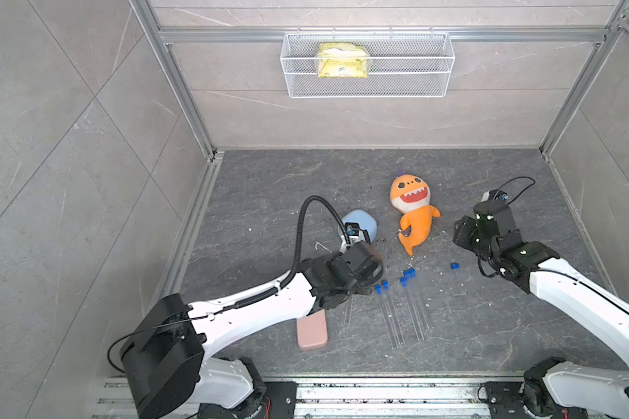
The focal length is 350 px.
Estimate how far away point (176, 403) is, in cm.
44.1
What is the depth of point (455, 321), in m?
0.87
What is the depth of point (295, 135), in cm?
123.8
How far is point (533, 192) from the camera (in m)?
1.12
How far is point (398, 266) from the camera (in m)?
0.96
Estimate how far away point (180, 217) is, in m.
1.10
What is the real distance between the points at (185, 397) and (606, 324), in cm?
55.7
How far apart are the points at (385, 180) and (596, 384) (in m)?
0.74
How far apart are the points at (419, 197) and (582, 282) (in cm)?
50.9
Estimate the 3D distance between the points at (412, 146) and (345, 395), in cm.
79.8
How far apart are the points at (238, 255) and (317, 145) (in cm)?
47.8
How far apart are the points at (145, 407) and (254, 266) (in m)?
0.55
